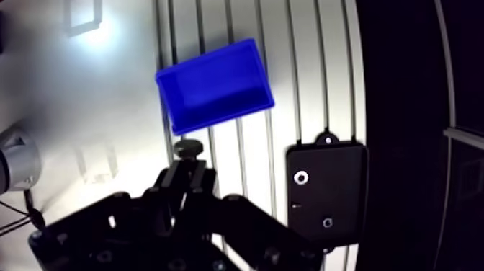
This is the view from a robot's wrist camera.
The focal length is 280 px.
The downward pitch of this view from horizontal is 80°.
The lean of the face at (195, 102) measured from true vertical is 89°.
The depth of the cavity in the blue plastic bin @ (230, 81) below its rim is 6.7 cm.
